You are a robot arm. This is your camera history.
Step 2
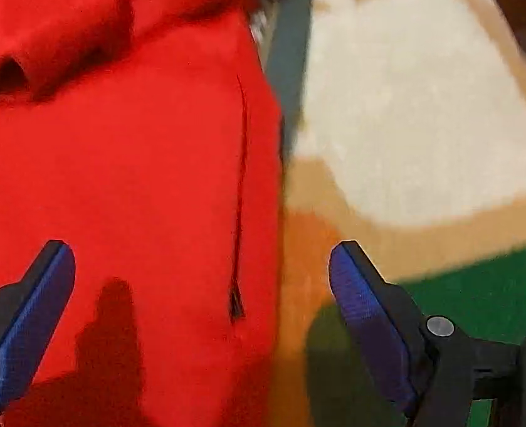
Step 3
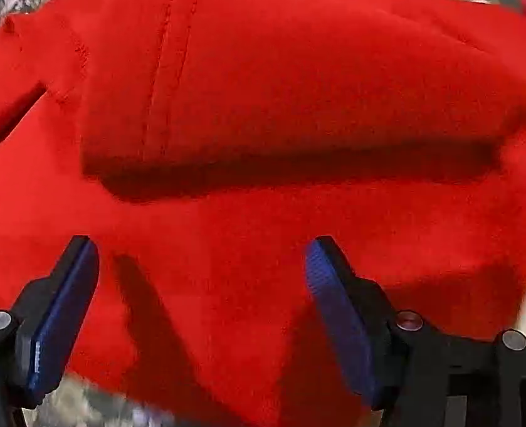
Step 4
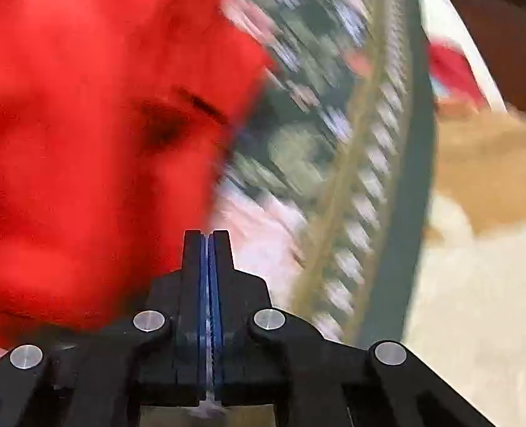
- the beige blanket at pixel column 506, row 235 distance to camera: 20 cm
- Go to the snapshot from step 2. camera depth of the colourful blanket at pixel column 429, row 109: 21 cm
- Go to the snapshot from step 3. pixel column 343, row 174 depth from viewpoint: 14 cm
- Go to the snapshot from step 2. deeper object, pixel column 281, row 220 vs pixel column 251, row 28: Pixel column 251, row 28
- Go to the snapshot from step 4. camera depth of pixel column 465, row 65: 34 cm
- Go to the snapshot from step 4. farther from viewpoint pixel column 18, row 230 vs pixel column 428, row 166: Pixel column 428, row 166
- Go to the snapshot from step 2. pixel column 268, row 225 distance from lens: 17 cm
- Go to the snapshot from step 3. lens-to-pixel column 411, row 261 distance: 13 cm
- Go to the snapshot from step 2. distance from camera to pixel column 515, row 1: 94 cm
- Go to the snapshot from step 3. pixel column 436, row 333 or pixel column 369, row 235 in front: Pixel column 436, row 333
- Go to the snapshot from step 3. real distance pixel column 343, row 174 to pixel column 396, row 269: 4 cm
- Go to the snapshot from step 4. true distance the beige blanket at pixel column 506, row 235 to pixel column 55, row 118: 25 cm
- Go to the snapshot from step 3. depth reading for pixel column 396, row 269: 13 cm
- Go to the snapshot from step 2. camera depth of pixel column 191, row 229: 16 cm
